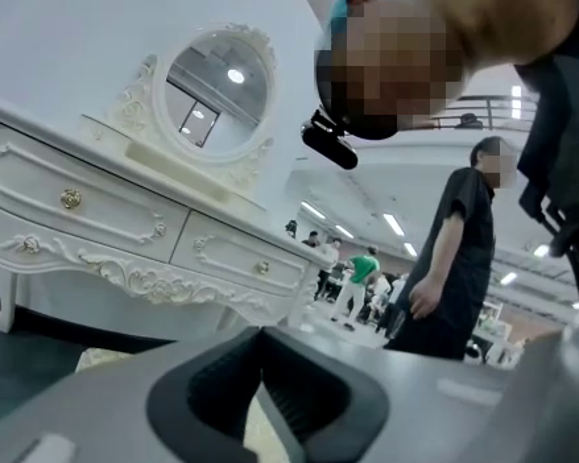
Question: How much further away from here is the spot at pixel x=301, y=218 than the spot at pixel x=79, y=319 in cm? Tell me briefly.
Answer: Looks like 423.8 centimetres.

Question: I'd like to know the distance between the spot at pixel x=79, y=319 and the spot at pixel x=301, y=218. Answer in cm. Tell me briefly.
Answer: Best guess: 441.7 centimetres.

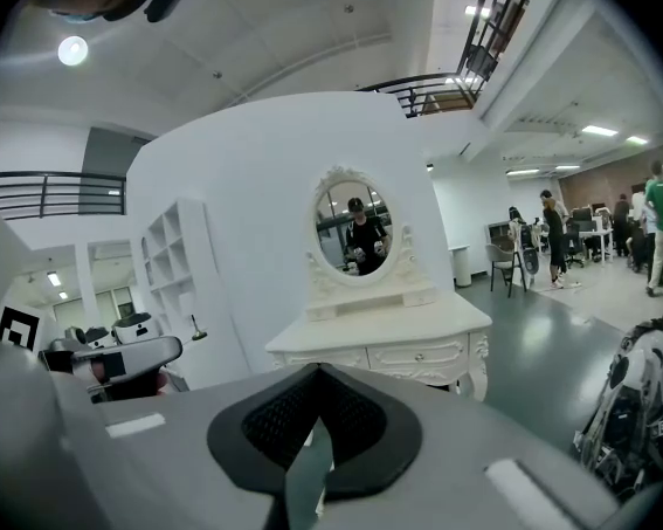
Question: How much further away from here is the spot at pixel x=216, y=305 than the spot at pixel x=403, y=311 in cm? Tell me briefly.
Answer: Looks like 43.6 centimetres.

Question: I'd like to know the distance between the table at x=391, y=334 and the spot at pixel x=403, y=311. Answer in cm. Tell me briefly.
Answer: Best guess: 21.0 centimetres.

